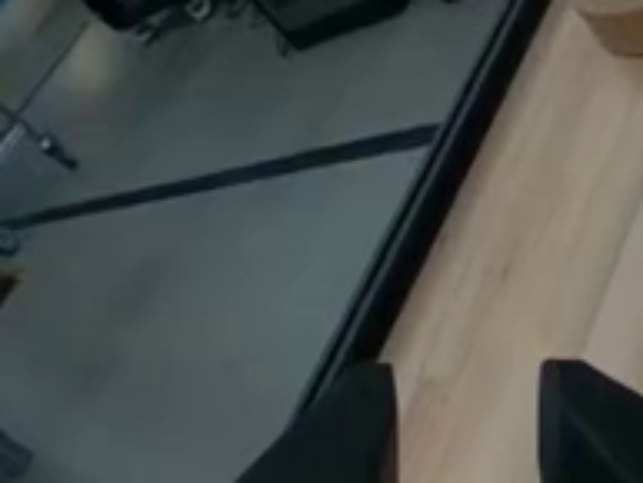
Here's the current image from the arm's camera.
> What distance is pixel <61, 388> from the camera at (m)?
2.95 m.
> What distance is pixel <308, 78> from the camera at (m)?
3.20 m.
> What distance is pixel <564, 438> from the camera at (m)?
0.09 m.
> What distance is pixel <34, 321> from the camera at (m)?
3.40 m.
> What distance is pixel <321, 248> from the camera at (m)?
2.49 m.
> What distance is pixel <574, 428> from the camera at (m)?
0.09 m.
